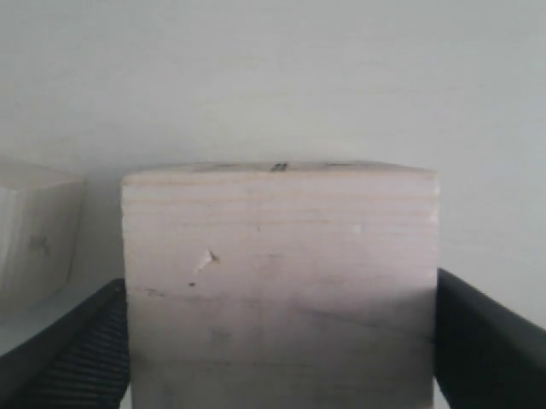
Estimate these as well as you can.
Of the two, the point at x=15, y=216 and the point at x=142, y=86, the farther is the point at x=142, y=86.
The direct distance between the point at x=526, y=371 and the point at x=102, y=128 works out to 171 mm.
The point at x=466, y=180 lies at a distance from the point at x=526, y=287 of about 54 mm.
